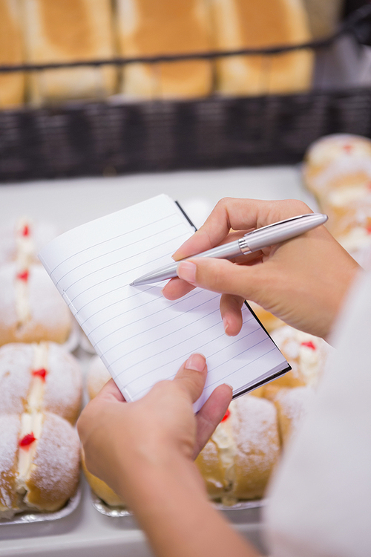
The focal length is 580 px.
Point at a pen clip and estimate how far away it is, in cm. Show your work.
Location: (280, 223)
Opposite edges: (245, 234), (314, 213)
Size in the image = √((314 - 245)² + (234 - 213)²) = 72 px
Actual size ≈ 4.5 cm
Depth = focal length · actual size / size in the image = 580 · 4.5 / 72 = 36.2 cm
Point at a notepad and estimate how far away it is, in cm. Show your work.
Location: (145, 313)
Opposite edges: (65, 232), (250, 388)
Size in the image = √((250 - 65)² + (388 - 232)²) = 242 px
Actual size ≈ 15.3 cm
Depth = focal length · actual size / size in the image = 580 · 15.3 / 242 = 36.7 cm
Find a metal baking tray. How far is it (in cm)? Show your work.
Location: (125, 512)
Opposite edges: (93, 506), (266, 503)
Size in the image = √((266 - 93)² + (506 - 503)²) = 173 px
Actual size ≈ 13.4 cm
Depth = focal length · actual size / size in the image = 580 · 13.4 / 173 = 44.9 cm
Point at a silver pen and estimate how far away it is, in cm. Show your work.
Location: (243, 244)
Opposite edges: (130, 284), (326, 216)
Size in the image = √((326 - 130)² + (284 - 216)²) = 207 px
Actual size ≈ 12.8 cm
Depth = focal length · actual size / size in the image = 580 · 12.8 / 207 = 35.9 cm
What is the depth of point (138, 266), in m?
0.378
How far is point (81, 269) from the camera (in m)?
0.365
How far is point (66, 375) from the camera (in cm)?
49.6
